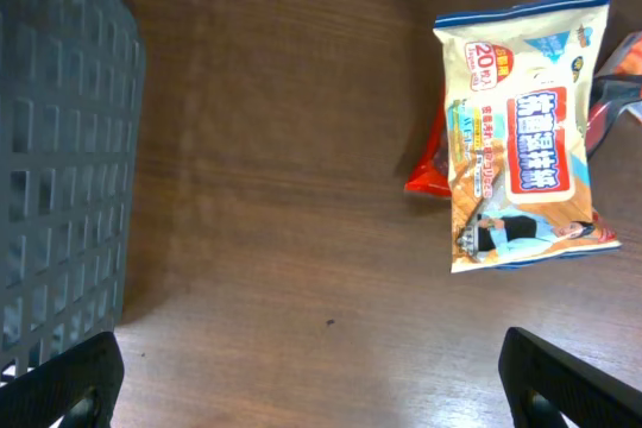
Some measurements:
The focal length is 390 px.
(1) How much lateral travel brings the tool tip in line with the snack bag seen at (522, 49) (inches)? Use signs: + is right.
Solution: +6.4
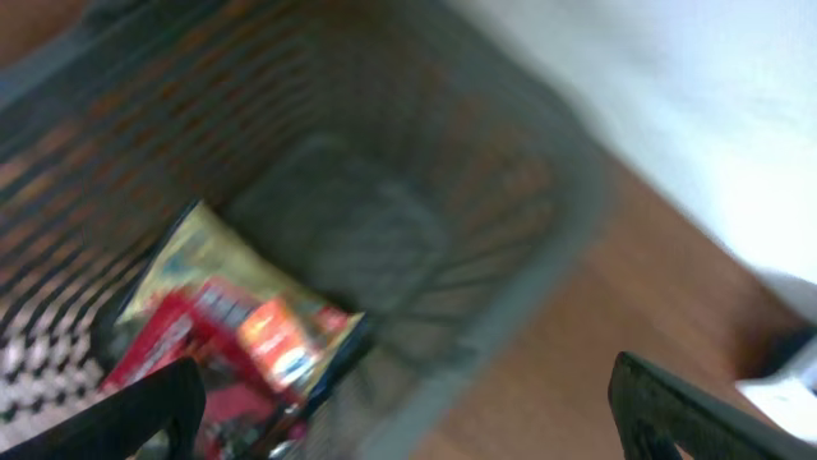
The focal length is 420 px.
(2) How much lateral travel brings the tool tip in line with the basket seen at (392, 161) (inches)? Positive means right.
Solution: -0.8
